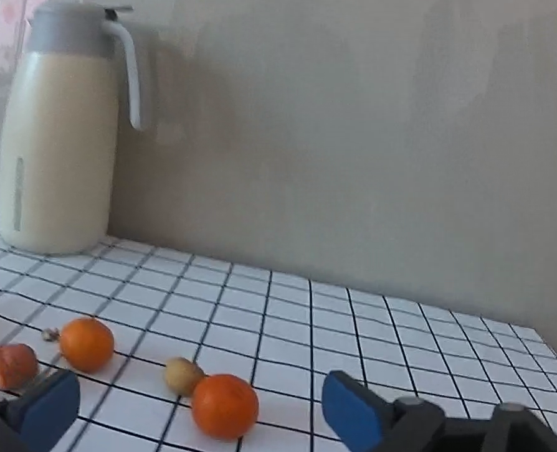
[request] is the camera less than 9 inches away from point (8,146)
[reply] no
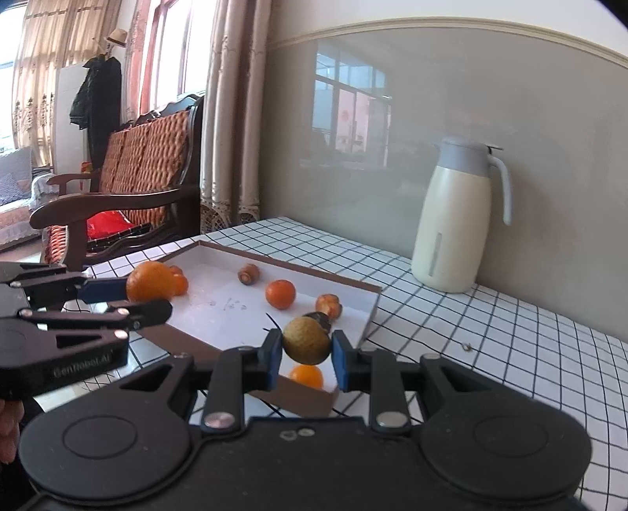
[request] is the camera less than 80 inches away from point (172,232)
[reply] yes
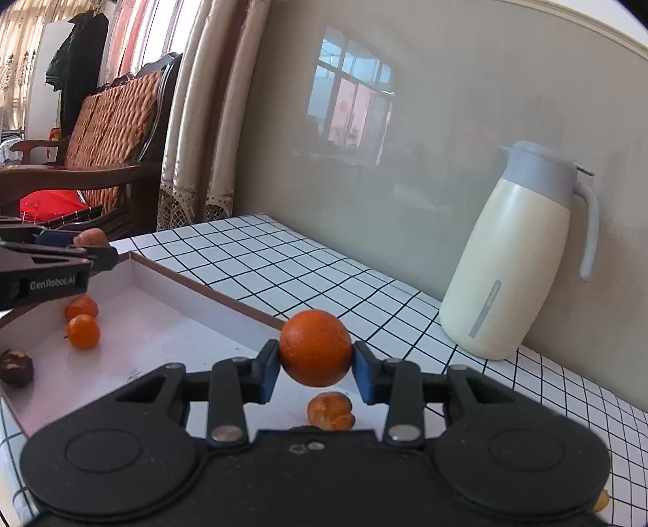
[request] is the camera less than 100 inches away from point (130,54)
[reply] yes
